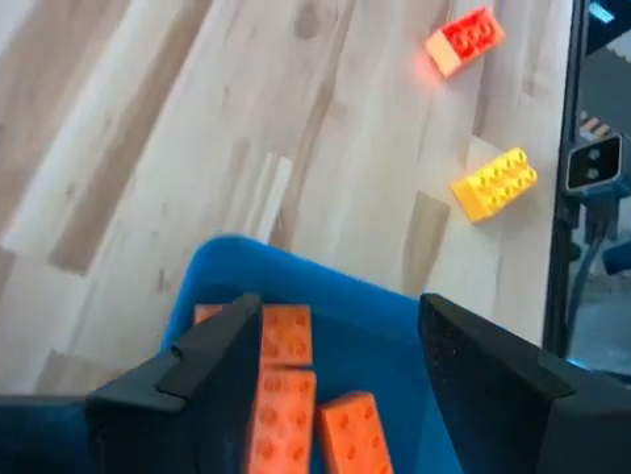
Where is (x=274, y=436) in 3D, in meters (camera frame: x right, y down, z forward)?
(-0.022, 0.103, 0.219)

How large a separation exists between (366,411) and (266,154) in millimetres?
167

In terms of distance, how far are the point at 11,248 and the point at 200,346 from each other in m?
0.195

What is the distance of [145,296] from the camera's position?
23.2 cm

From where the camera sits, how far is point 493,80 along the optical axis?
37.0 cm

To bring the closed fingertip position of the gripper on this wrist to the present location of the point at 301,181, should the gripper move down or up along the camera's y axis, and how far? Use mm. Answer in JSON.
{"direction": "up", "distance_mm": 57}

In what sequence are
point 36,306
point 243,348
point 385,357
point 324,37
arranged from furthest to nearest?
1. point 324,37
2. point 385,357
3. point 36,306
4. point 243,348

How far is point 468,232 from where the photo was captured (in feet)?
1.061

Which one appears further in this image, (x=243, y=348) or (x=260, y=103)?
(x=260, y=103)

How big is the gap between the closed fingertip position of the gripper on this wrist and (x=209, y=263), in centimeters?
11.8

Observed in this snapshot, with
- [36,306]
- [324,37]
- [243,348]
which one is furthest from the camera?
[324,37]

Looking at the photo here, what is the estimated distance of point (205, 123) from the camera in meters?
0.266

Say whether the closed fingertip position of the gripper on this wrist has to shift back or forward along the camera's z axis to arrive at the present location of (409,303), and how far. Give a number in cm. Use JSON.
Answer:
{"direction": "forward", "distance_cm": 10.9}

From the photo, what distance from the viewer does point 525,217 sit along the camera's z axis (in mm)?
348

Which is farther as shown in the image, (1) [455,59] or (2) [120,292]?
(1) [455,59]

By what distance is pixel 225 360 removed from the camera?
0.071 m

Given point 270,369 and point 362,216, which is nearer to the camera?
point 270,369

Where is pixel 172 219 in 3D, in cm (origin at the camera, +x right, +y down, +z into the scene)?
(-8.3, -1.0, 24.6)

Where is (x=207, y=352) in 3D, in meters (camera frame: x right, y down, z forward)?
(-0.019, 0.020, 0.072)

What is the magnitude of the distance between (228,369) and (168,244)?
0.185 m

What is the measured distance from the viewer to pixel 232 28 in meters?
0.287

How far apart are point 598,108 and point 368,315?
6.447ft

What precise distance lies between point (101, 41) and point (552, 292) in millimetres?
367

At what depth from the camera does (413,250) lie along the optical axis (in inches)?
11.89

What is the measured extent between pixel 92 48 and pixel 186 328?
0.175 m

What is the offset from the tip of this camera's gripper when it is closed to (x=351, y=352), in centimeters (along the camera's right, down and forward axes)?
(1.4, 5.2, 15.7)

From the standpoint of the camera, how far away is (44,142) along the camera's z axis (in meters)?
0.230
